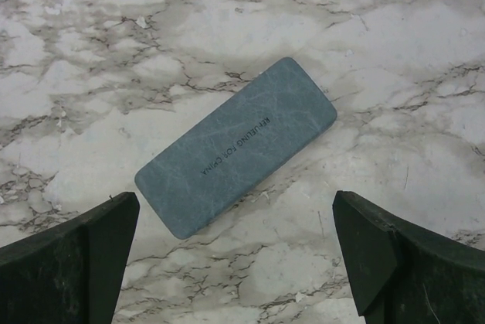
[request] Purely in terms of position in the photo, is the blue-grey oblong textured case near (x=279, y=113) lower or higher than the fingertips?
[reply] higher
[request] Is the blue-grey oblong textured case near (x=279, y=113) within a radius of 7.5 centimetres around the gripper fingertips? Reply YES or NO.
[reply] NO
